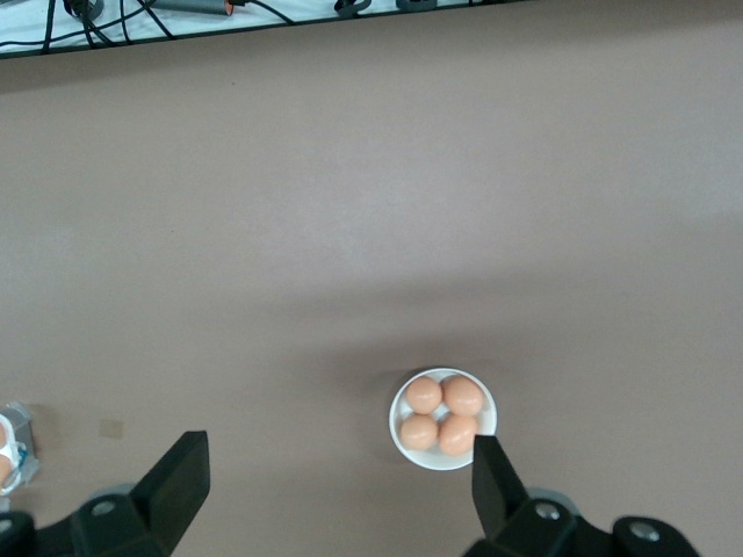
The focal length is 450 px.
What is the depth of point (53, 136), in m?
0.539
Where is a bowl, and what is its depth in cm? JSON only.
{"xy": [432, 458], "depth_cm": 52.0}
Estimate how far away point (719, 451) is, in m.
0.555
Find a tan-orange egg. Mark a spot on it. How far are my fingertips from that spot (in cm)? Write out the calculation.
Where the fingertips would meet: pixel (344, 443), depth: about 16.4 cm
Tan-orange egg: pixel (457, 429), depth: about 50.7 cm
Forward = object depth - fingertip depth = 50.7 - 16.4 = 34.3 cm
Right of the fingertips: about 10.5 cm
Down from the fingertips: about 11.0 cm
Straight-line distance = sqrt(forward^2 + right^2 + down^2) = sqrt(34.3^2 + 10.5^2 + 11.0^2) = 37.5 cm
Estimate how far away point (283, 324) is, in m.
0.551
